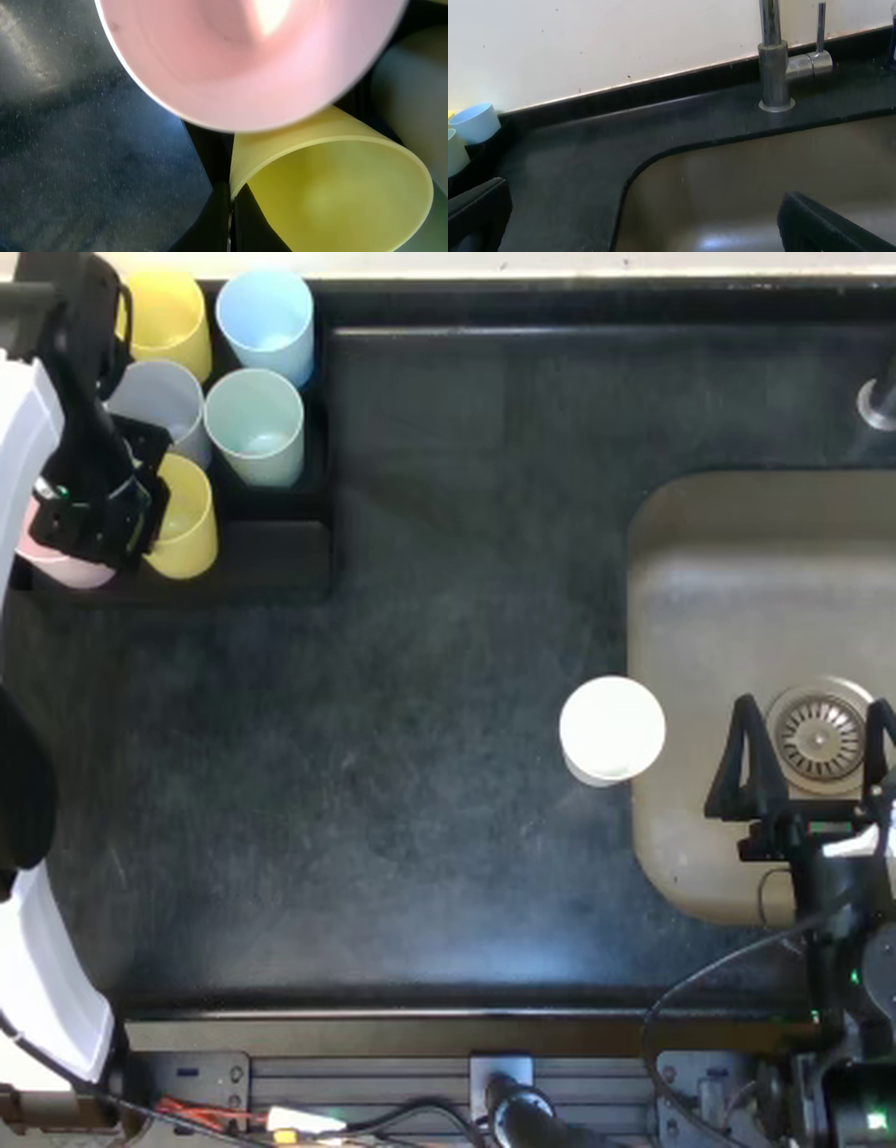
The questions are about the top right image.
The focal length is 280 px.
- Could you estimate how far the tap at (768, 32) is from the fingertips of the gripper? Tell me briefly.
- Distance from the fingertips to the tap at (768, 32): 34.1 cm.
